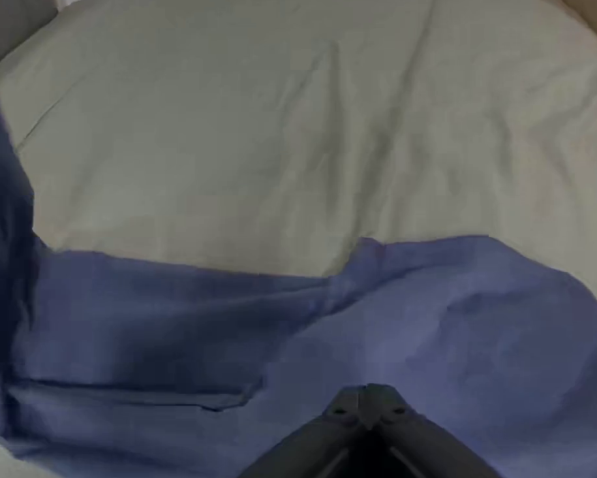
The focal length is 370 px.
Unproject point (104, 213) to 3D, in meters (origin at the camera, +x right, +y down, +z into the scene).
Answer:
(-0.173, -0.021, 0.304)

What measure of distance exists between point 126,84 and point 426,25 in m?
0.428

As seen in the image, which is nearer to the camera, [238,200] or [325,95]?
[238,200]

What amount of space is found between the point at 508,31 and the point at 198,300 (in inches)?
22.28

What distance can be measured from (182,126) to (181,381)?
0.258 metres

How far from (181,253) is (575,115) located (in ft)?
1.384

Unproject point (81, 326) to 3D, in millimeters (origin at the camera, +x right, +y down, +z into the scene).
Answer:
(-152, 58, 227)

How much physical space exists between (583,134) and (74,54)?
81.5 centimetres

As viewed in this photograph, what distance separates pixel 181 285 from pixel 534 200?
273 mm

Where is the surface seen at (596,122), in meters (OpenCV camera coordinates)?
(0.329, -0.135, 0.310)

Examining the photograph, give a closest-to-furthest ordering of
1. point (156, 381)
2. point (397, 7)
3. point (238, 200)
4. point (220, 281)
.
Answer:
point (156, 381) → point (220, 281) → point (238, 200) → point (397, 7)

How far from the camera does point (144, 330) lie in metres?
0.218

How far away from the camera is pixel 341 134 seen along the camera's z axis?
32.0 cm

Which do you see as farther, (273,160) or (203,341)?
(273,160)

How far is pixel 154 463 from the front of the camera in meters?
0.169

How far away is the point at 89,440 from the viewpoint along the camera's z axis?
180 mm

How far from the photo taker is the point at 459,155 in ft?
0.958

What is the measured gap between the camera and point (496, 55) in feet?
1.309

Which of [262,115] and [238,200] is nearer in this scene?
[238,200]

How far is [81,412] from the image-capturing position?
0.189 metres

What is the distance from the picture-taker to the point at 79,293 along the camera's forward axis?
9.70 inches

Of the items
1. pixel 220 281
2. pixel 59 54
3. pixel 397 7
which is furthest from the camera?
pixel 59 54

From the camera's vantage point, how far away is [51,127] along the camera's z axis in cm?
41.7
